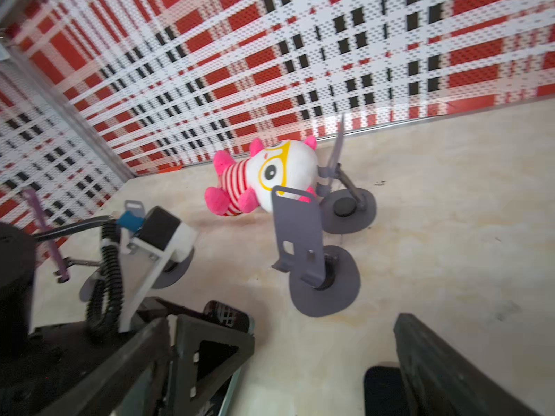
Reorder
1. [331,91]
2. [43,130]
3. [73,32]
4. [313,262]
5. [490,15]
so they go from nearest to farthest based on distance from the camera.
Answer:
1. [313,262]
2. [490,15]
3. [331,91]
4. [73,32]
5. [43,130]

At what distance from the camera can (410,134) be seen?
1.256ft

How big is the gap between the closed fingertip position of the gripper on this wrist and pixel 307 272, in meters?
0.134

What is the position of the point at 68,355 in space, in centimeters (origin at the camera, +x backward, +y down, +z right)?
(-15.5, 8.9, -13.4)

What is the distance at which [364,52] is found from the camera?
411 millimetres

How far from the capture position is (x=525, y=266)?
0.200m

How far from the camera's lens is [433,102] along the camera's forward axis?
1.371 ft

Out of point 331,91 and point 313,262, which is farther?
point 331,91

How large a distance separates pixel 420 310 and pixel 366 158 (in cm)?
24.1

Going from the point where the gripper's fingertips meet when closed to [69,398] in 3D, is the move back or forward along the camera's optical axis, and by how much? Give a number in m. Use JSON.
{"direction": "back", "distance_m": 0.035}

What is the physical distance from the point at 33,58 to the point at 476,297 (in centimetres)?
103.3

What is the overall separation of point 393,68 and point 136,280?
0.488 metres

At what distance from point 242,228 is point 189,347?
0.752 feet

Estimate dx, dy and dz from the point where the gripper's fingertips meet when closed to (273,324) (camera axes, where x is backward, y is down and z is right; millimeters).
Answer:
(-164, 71, -5)

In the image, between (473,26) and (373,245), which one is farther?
(473,26)

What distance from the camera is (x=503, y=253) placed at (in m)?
0.214

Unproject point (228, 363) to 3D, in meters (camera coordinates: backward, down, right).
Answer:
(-0.204, 0.125, -0.042)

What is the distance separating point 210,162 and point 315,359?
610mm

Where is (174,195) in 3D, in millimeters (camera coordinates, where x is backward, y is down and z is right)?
(-588, -31, -257)

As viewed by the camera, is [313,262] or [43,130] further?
[43,130]

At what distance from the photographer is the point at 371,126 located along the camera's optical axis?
48.1 cm

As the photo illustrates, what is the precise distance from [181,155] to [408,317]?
30.48 inches

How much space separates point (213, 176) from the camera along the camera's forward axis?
56.8 cm

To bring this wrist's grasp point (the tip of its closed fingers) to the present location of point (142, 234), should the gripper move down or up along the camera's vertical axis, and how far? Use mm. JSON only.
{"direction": "up", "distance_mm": 28}

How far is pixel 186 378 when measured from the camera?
0.171m

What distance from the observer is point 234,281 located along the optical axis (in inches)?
12.73

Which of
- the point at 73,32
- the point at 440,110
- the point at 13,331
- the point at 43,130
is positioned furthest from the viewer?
the point at 43,130
